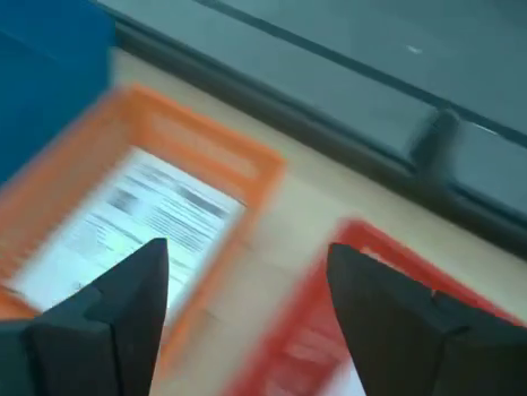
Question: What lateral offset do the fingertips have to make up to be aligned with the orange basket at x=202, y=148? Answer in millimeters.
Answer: left 24

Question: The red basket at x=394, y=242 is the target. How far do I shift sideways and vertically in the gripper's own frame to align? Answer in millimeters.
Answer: right 76; down 30

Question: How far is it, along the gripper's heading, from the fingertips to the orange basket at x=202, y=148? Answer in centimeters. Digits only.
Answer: 13.7

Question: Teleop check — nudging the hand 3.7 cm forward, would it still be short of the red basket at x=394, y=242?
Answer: Yes.

